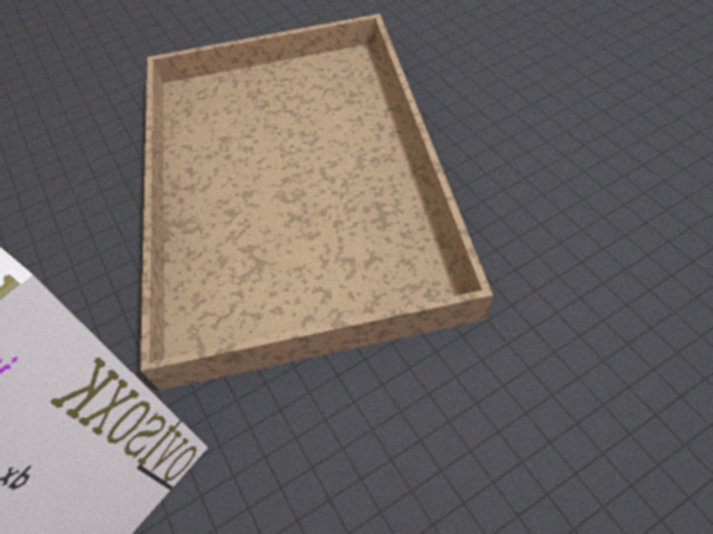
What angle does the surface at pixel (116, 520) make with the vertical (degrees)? Approximately 0 deg.
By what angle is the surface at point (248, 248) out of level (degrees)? Approximately 0 deg.
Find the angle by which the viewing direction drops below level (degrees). Approximately 56 deg.
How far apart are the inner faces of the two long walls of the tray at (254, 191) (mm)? Approximately 121 mm.
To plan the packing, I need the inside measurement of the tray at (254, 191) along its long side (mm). Approximately 179 mm.
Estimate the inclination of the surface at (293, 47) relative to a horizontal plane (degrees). Approximately 90 deg.
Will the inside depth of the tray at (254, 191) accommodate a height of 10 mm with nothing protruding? Yep.
